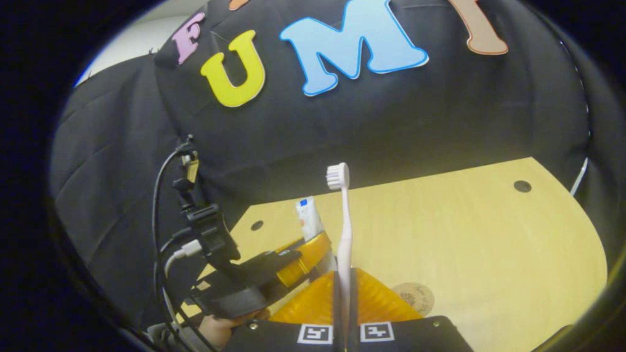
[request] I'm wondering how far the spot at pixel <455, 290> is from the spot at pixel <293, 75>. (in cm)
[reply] 73.0
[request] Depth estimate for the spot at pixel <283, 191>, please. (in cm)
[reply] 82.7
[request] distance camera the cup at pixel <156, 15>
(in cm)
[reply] not in this picture
